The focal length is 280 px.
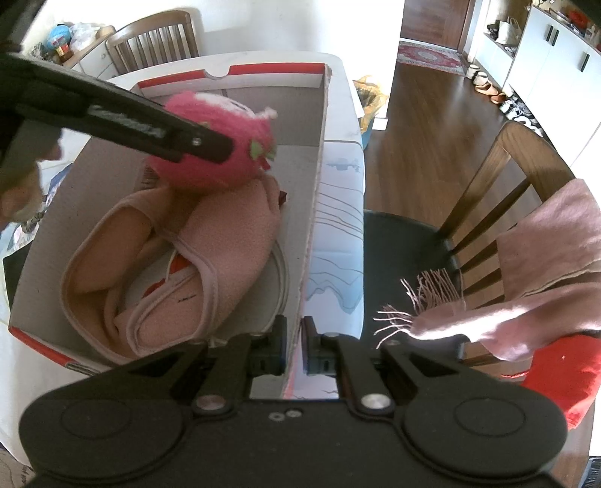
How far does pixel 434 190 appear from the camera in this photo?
1172mm

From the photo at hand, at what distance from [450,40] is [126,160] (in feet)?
10.215

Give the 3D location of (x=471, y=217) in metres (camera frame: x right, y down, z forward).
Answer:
(0.794, -0.177, 1.071)

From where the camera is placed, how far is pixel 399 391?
6.6cm

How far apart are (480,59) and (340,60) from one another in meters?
2.568

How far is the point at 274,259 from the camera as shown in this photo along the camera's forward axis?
24.8 centimetres

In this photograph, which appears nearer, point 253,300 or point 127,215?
point 127,215

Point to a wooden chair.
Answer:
(507,195)

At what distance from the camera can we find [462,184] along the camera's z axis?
1186 mm

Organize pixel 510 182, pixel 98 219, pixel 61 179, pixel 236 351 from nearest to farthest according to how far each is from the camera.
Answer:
pixel 236 351 → pixel 98 219 → pixel 61 179 → pixel 510 182

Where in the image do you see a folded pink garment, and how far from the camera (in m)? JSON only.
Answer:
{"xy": [210, 255], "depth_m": 0.186}

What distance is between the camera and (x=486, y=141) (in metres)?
1.343

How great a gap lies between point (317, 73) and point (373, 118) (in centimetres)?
122.8

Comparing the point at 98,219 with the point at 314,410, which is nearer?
the point at 314,410

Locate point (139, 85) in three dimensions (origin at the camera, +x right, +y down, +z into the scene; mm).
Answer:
(-172, -190, 230)

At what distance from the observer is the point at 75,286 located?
0.527 ft

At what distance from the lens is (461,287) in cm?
53.5

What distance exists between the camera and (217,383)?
0.204 ft

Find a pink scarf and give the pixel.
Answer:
[545, 263]

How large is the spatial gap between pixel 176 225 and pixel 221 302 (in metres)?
0.084
